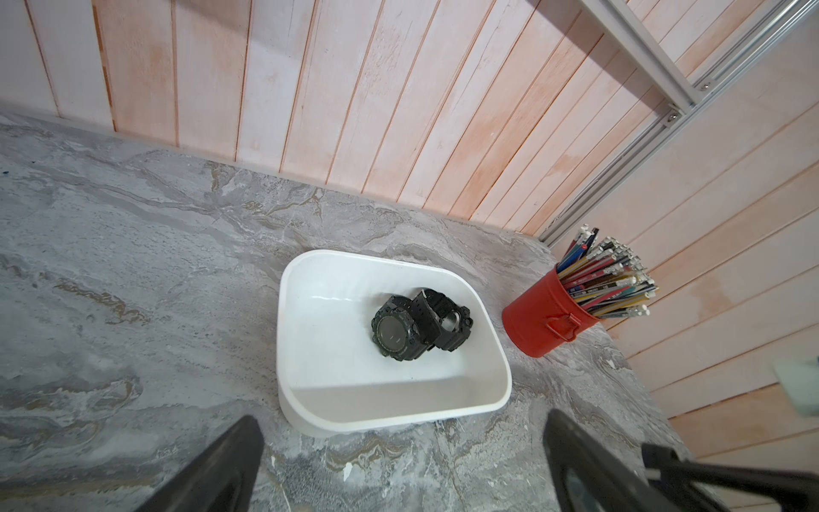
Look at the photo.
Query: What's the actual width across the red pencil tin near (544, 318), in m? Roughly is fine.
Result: 0.11 m
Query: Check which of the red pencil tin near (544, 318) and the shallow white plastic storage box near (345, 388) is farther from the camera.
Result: The red pencil tin
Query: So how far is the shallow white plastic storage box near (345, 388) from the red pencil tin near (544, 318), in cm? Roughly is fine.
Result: 29 cm
